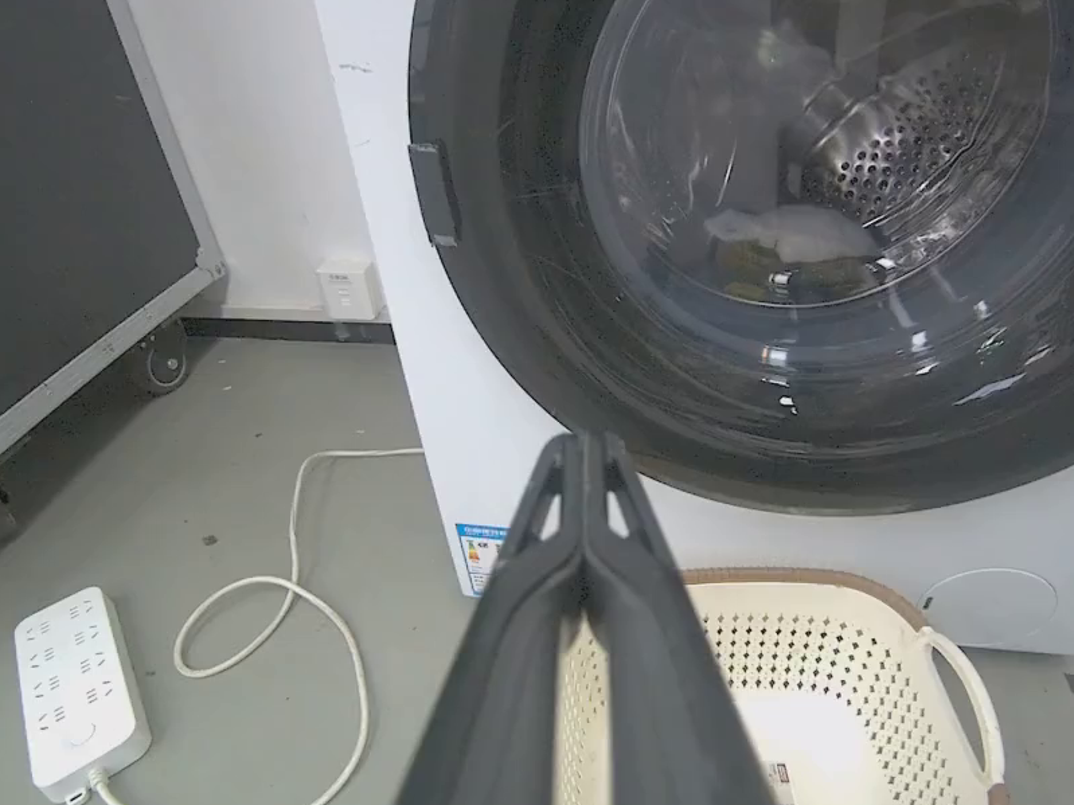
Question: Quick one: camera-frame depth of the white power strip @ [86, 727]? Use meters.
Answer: Approx. 0.611 m

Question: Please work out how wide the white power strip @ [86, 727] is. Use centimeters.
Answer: Approx. 10.9 cm

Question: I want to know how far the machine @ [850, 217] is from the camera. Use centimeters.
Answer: Approx. 43.0 cm

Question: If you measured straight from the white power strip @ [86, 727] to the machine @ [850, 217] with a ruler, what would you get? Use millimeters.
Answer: Approx. 801 mm

